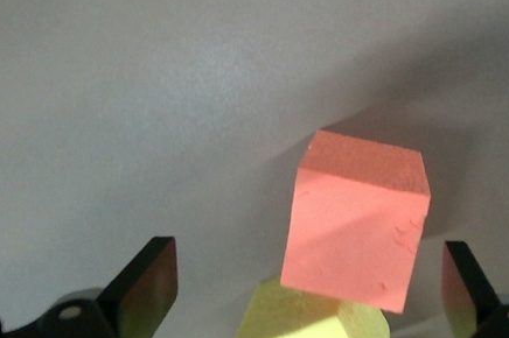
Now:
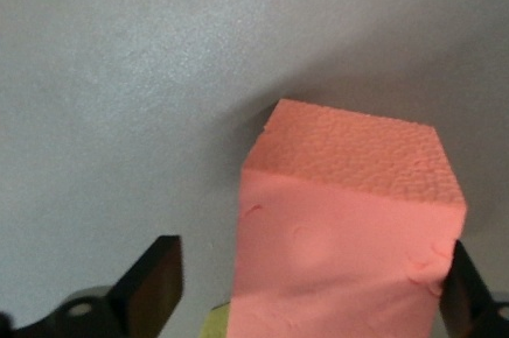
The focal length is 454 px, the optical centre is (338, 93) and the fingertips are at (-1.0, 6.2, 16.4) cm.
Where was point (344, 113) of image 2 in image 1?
[360, 141]
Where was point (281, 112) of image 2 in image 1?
[319, 138]
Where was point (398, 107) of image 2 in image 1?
[397, 138]
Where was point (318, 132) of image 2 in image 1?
[342, 151]
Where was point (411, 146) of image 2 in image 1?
[402, 162]
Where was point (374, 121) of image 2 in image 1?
[379, 146]
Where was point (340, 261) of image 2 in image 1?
[353, 228]
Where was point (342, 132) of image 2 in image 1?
[358, 152]
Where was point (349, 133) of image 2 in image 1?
[363, 153]
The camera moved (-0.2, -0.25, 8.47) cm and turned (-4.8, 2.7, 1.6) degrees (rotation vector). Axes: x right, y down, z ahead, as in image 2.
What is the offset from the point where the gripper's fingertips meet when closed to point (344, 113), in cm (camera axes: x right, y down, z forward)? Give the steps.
Match in image 1: (360, 141)
Lens distortion: small
Corrected for the turn = (360, 141) rotated by (4.8, -2.7, -1.6) degrees = (339, 102)
Shift in y = 102 - 113 = -11 px
Pixels from centre = 102 - 93 = 9 px
Depth = (focal length * move down - pixels from centre * move ahead) / shift = (454 * (-0.25) - 9 * 8.47) / (-11) = (-113.5 - 76.23) / (-11) = -189.73 / (-11) = 17.2 cm
Right of the camera = (x - centre x) * depth / focal length = (344 - 338) * 17.2 / 454 = 0.2 cm
Down from the camera = (y - centre y) * depth / focal length = (113 - 93) * 17.2 / 454 = 0.8 cm
Offset = (right, down, depth) - fingertips = (0.2, 0.8, 17.2) - (-1.0, 6.2, 16.4) = (1.2, -5.4, 0.8) cm
Is that point where the fingertips would close? no
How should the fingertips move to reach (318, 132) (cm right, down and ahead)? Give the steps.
Match in image 1: (342, 151)
Lens distortion: small
Corrected for the turn = (342, 151) rotated by (4.8, -2.7, -1.6) degrees = (322, 113)
Shift in y = 113 - 132 = -19 px
Pixels from centre = 113 - 93 = 20 px
Depth = (focal length * move down - pixels from centre * move ahead) / shift = (454 * (-0.25) - 20 * 8.47) / (-19) = (-113.5 - 169.4) / (-19) = -282.9 / (-19) = 14.9 cm
Right of the camera = (x - centre x) * depth / focal length = (318 - 338) * 14.9 / 454 = -0.7 cm
Down from the camera = (y - centre y) * depth / focal length = (132 - 93) * 14.9 / 454 = 1.3 cm
Offset = (right, down, depth) - fingertips = (-0.7, 1.3, 14.9) - (-1.0, 6.2, 16.4) = (0.3, -4.9, -1.5) cm
Is that point where the fingertips would close? no
